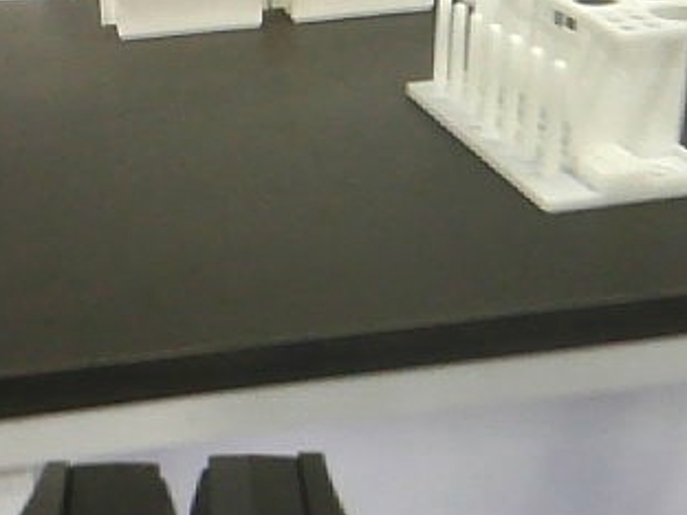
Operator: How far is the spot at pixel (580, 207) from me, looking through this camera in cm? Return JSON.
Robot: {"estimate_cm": 61.2}
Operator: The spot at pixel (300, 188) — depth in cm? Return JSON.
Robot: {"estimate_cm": 64.1}
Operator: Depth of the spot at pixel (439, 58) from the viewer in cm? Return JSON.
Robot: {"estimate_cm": 77.2}
